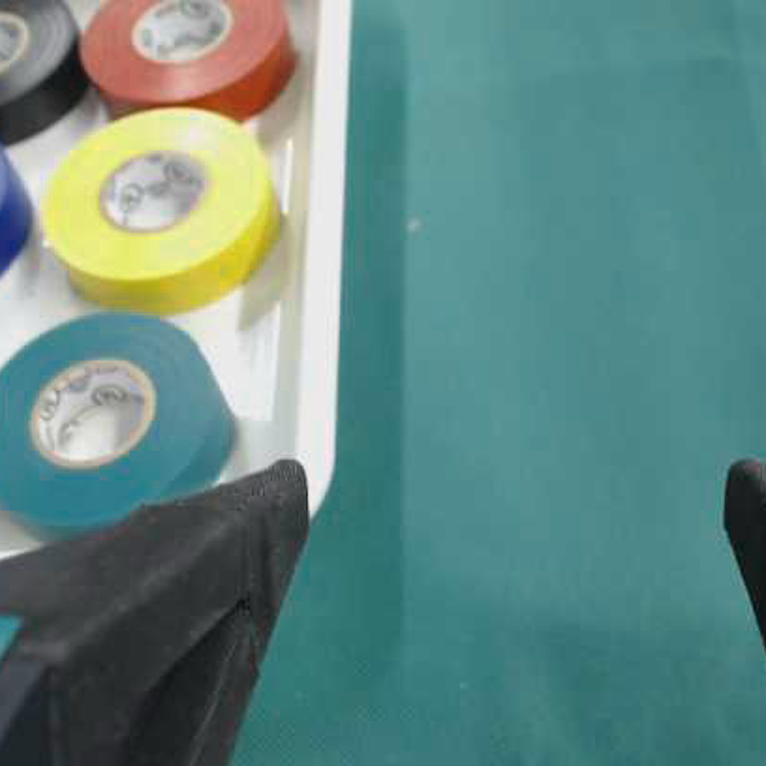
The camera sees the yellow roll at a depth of 40.7cm.
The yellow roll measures 7.2cm across.
